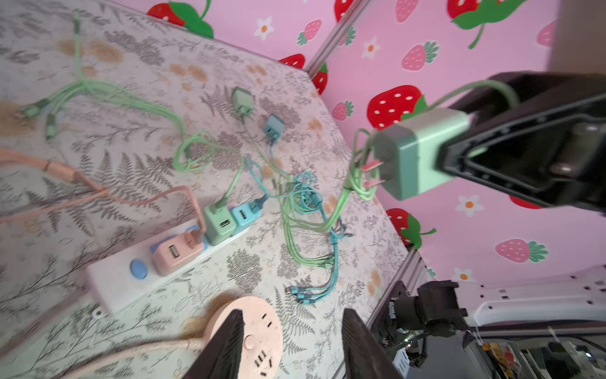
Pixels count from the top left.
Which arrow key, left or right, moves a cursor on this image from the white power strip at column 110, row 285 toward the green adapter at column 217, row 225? right
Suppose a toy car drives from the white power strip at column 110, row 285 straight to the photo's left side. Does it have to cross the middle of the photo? no
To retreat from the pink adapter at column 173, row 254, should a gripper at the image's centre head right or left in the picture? right
